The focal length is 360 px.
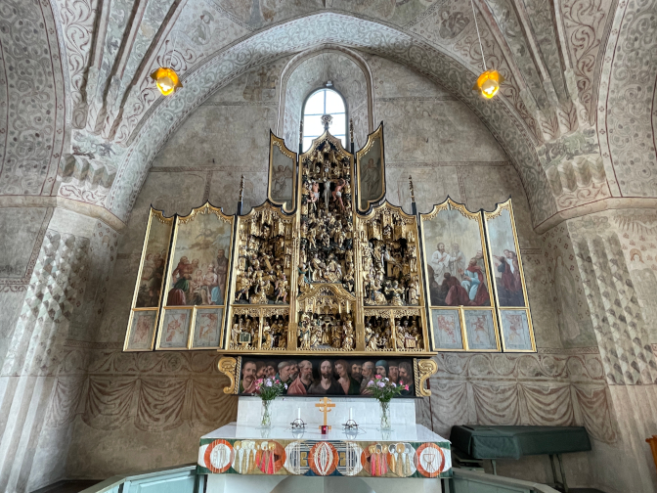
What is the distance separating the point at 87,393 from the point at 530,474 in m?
9.55

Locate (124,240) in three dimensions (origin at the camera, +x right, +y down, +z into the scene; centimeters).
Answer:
(-516, -16, 910)

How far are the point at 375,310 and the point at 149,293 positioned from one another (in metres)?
4.36

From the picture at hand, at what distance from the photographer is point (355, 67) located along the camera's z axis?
10859 millimetres

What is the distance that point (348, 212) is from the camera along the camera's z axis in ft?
24.8

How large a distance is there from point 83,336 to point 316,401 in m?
5.49

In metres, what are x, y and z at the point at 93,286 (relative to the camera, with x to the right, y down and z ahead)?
(-5.38, 0.91, 8.22)

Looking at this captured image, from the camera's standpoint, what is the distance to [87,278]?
8.05m

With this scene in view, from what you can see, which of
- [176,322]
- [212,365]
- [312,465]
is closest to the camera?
[312,465]

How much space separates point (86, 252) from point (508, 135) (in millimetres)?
10566

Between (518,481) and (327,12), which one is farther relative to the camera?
(327,12)

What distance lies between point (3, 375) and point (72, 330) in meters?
1.35

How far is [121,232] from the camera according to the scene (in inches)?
359

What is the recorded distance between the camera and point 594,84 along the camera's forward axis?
25.7 ft

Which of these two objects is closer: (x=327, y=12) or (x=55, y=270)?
(x=55, y=270)

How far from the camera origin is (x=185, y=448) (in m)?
7.57

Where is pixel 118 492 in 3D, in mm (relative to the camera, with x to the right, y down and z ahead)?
(-2295, 2691, 3932)

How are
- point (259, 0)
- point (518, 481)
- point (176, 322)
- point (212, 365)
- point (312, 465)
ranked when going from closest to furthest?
1. point (518, 481)
2. point (312, 465)
3. point (176, 322)
4. point (212, 365)
5. point (259, 0)

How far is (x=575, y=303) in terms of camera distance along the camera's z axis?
768 cm

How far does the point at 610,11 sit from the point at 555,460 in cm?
918

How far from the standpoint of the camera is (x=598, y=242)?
752 cm

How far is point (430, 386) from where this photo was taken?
7.80 metres

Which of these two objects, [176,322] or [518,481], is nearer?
[518,481]
